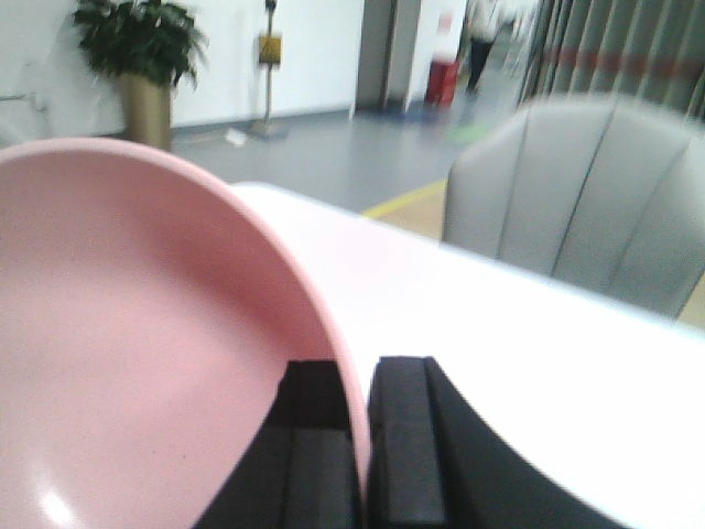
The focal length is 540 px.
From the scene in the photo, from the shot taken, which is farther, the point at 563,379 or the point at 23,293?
the point at 563,379

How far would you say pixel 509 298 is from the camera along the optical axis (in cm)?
61.0

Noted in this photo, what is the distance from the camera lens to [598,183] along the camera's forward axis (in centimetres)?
102.9

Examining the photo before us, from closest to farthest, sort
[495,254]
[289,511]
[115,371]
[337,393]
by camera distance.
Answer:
[289,511]
[337,393]
[115,371]
[495,254]

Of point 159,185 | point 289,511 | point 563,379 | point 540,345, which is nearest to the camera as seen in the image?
point 289,511

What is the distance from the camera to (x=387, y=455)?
8.9cm

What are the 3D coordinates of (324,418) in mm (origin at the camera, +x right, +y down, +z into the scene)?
(-5, 30, 98)

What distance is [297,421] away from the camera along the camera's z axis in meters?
0.097

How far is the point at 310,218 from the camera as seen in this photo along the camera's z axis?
75.9 centimetres

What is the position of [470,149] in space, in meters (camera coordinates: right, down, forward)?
(0.239, -0.201, 1.065)

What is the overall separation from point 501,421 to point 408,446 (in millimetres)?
371

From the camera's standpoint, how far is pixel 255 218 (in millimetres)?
114

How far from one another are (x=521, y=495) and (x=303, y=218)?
694 millimetres

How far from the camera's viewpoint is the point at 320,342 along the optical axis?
128 mm

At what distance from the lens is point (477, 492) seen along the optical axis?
7.1 centimetres

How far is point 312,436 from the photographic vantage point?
0.306 feet

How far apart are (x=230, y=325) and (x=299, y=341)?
0.084 feet

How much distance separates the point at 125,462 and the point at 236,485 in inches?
3.66

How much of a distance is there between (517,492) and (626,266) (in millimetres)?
1028

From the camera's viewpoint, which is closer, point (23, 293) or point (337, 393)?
point (337, 393)

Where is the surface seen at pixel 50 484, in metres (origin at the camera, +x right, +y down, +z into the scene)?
(-0.082, 0.064, 0.151)

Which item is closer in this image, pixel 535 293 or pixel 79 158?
pixel 79 158

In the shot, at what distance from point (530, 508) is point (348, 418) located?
3.9 centimetres
